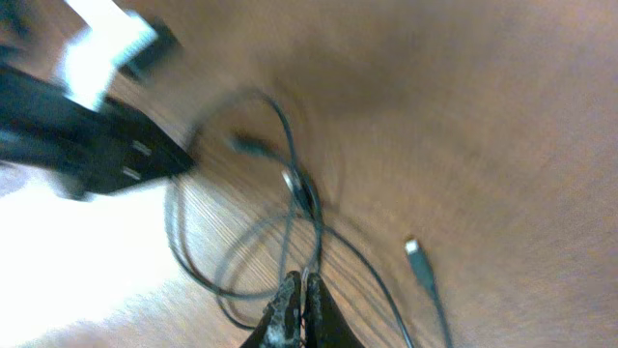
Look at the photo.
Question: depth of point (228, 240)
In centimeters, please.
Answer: That's 27.5 cm.

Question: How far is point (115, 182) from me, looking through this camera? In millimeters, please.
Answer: Point (115, 182) sits about 227 mm away.

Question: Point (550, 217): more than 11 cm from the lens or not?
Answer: Yes

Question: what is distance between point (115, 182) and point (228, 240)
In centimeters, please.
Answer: Around 10.0 cm, point to point.

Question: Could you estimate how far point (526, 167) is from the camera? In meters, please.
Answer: 0.220 m or so.

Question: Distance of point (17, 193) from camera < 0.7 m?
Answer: Yes

